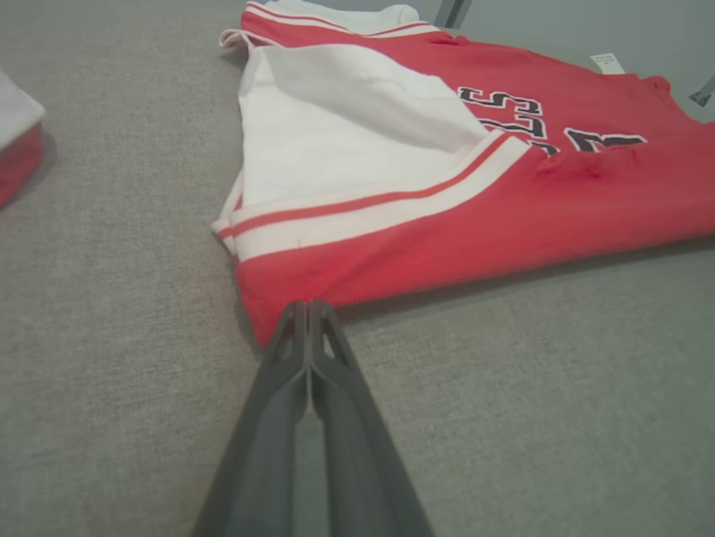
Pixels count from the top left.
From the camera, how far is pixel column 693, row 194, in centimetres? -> 21.4
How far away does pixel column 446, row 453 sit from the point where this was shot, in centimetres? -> 12.0
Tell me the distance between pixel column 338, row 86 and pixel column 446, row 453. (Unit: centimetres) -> 16.4
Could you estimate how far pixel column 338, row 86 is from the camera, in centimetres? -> 17.9
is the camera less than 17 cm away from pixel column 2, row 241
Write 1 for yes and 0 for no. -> 1
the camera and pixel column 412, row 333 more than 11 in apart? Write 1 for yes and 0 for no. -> 0
